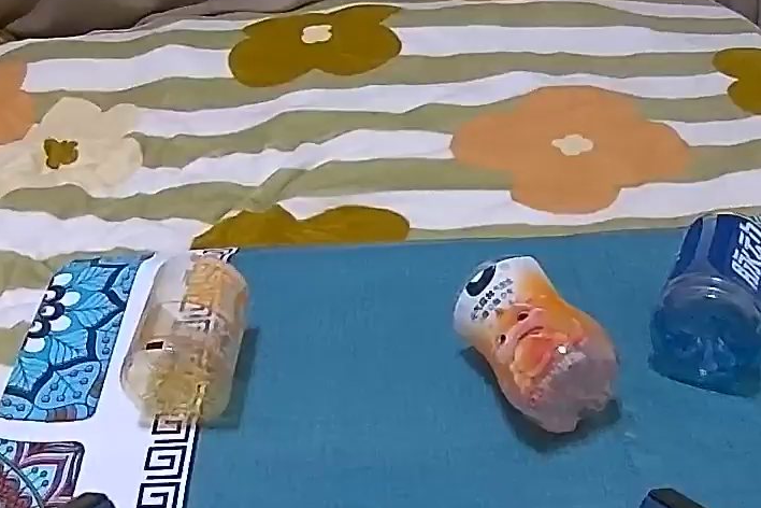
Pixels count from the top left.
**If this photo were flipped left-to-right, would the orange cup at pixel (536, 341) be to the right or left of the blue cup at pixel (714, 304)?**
Right

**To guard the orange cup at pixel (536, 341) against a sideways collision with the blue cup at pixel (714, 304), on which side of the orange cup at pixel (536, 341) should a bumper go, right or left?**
Right

